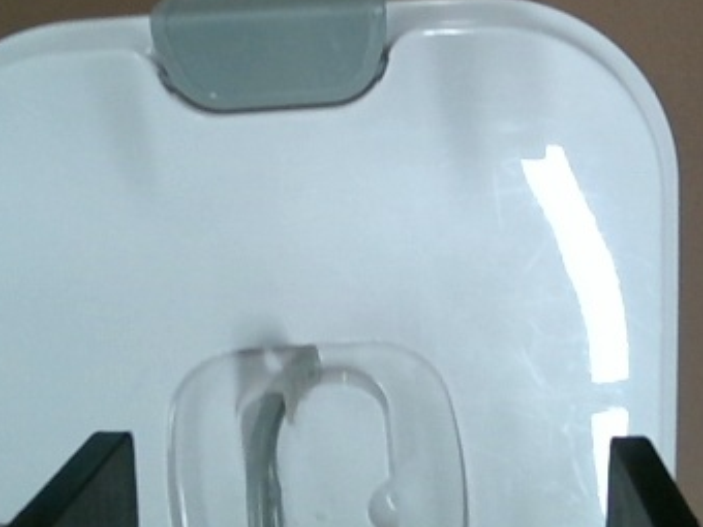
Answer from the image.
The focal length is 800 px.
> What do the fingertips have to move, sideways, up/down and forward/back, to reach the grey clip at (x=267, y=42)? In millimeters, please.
32 millimetres left, 94 millimetres up, 62 millimetres forward
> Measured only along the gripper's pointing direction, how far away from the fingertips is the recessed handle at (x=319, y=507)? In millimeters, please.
96 millimetres
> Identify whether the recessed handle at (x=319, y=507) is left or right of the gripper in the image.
Left
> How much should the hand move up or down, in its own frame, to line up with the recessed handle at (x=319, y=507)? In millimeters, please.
56 millimetres down
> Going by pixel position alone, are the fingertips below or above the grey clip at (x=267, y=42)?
Below
